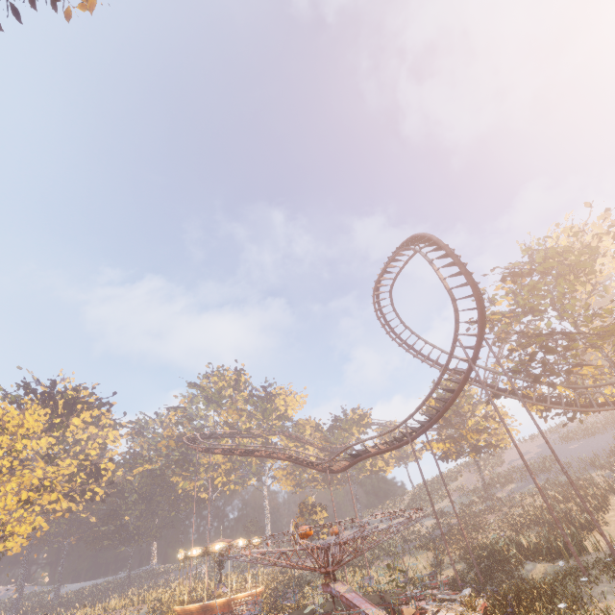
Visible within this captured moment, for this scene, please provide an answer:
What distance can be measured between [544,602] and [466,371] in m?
11.2

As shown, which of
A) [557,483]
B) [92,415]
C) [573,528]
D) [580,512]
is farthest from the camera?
[92,415]

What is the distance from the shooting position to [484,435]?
41125 millimetres

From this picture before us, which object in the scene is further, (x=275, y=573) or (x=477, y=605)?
(x=275, y=573)

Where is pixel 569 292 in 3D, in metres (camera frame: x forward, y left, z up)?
(23.89, -20.34, 1.16)

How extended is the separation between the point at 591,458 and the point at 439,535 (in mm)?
20603

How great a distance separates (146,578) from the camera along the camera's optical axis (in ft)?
208

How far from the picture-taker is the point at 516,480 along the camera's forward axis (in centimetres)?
4403

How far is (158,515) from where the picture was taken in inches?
2370

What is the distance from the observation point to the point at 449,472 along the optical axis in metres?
64.1

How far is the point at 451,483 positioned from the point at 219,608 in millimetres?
48941

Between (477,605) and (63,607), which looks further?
(63,607)

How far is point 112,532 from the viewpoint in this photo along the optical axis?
5675cm

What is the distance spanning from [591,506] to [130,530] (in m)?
69.7

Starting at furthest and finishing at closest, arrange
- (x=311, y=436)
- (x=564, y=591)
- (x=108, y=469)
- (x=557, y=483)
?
(x=311, y=436) → (x=108, y=469) → (x=557, y=483) → (x=564, y=591)

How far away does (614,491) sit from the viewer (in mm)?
26891

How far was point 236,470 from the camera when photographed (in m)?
63.6

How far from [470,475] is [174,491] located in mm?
67917

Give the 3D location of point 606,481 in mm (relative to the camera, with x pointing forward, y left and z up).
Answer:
(29469, -28686, -16714)

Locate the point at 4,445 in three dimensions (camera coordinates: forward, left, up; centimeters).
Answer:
(2922, 2881, -1310)

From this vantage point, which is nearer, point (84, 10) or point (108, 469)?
point (84, 10)

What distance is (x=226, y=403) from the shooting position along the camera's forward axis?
76.4 m

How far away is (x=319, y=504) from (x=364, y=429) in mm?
21028
